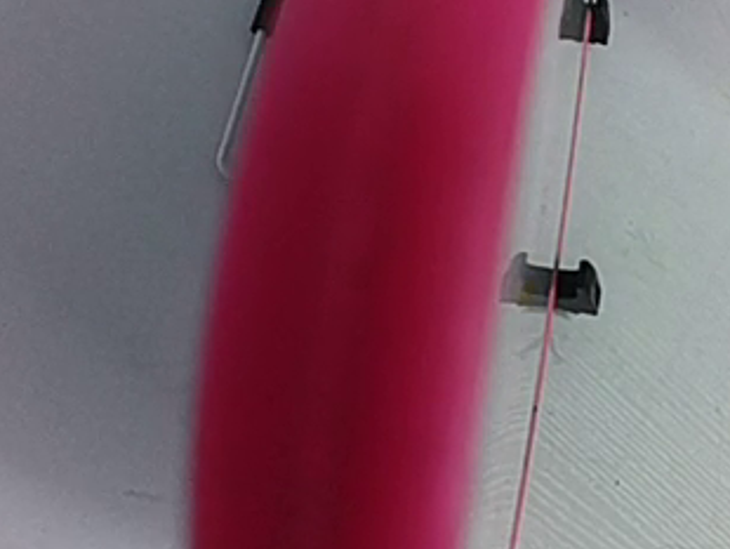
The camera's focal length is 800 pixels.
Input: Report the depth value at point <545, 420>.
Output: 331 mm
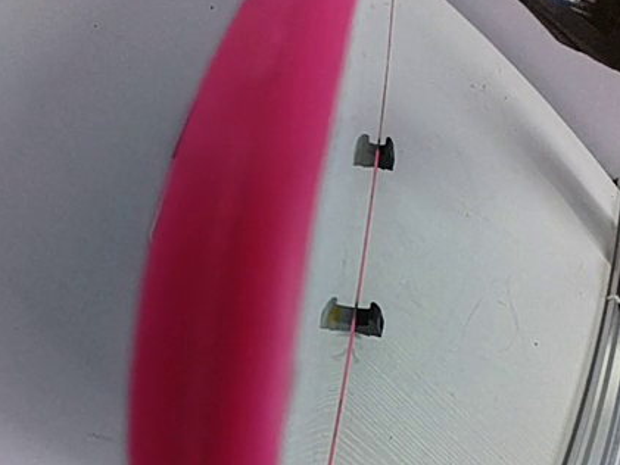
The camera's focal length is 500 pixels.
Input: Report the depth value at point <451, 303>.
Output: 414 mm
